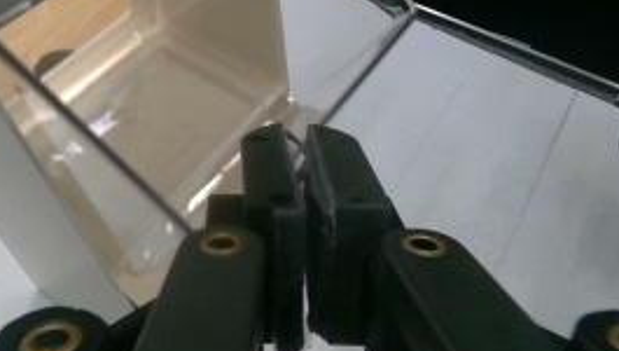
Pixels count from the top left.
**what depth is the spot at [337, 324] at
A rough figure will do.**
The spot at [337, 324] is at a depth of 9 centimetres.

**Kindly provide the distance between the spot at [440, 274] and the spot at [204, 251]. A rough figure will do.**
The distance separating the spot at [440, 274] and the spot at [204, 251] is roughly 4 centimetres.

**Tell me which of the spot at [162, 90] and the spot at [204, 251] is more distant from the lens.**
Comparing the spot at [162, 90] with the spot at [204, 251], the object at greater depth is the spot at [162, 90].

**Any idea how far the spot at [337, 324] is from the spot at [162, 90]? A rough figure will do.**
The direct distance between the spot at [337, 324] and the spot at [162, 90] works out to 20 centimetres.

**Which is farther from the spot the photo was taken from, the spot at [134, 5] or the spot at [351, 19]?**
Between the spot at [134, 5] and the spot at [351, 19], the greater distance from the camera belongs to the spot at [351, 19].

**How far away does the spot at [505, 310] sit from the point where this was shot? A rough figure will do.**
The z-distance from the camera to the spot at [505, 310] is 7 centimetres.

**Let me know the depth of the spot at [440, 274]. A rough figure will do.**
The distance from the camera to the spot at [440, 274] is 8 centimetres.

